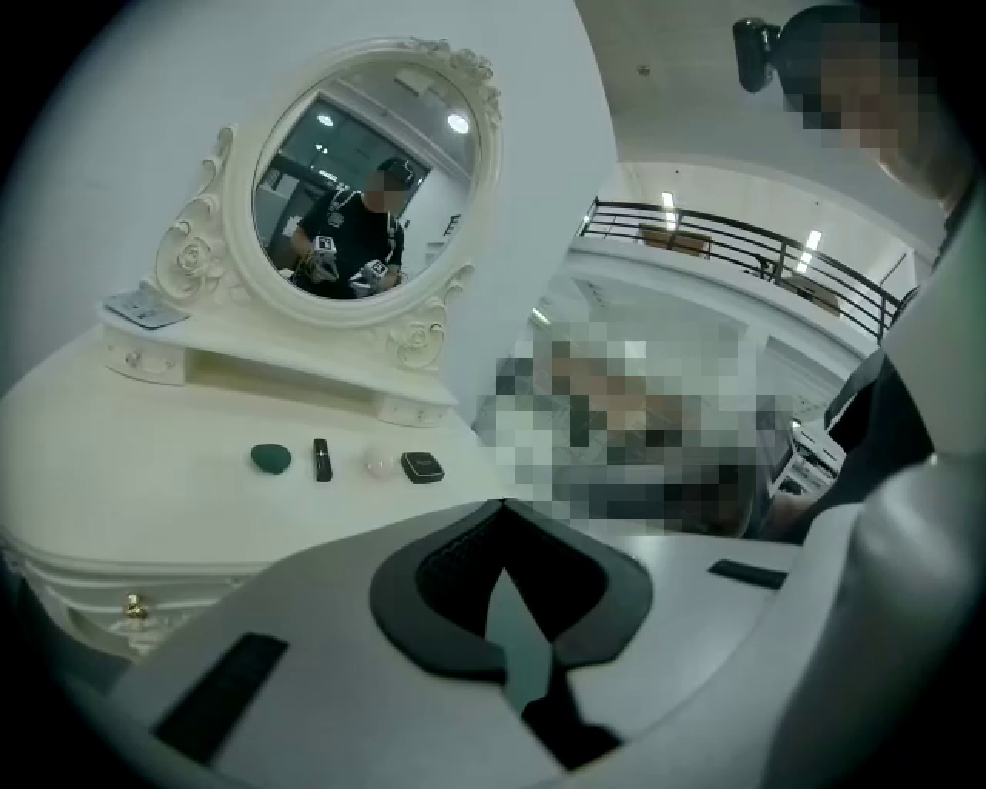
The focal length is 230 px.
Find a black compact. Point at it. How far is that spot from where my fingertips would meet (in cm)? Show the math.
Where the fingertips would meet: at (511, 498), depth ~ 11.0 cm
Black compact: at (422, 469), depth ~ 39.1 cm
Ahead = object depth - fingertip depth = 39.1 - 11.0 = 28.1 cm
Right of the fingertips ~ -13.5 cm
Down from the fingertips ~ 8.6 cm
Distance = sqrt(ahead**2 + right**2 + down**2) = sqrt(28.1**2 + (-13.5)**2 + 8.6**2) = 32.3 cm
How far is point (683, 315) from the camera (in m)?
2.199
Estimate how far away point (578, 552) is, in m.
0.064
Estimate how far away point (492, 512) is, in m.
0.094
